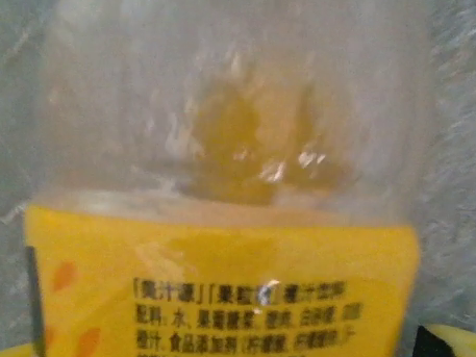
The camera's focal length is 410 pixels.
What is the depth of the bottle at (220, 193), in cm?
10.7
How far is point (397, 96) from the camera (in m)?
0.101
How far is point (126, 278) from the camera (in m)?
0.054
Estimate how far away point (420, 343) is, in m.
0.088
